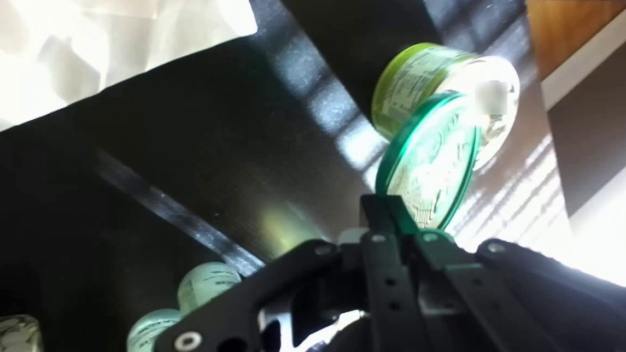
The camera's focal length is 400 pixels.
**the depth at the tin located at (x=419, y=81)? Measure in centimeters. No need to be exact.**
27 cm

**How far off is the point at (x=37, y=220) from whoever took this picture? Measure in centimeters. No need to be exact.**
24 cm

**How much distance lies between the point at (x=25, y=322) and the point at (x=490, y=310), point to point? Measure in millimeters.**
283 mm

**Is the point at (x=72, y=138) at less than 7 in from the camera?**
No

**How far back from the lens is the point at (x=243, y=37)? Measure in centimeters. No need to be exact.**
25 cm

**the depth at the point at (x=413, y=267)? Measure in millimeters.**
124 mm

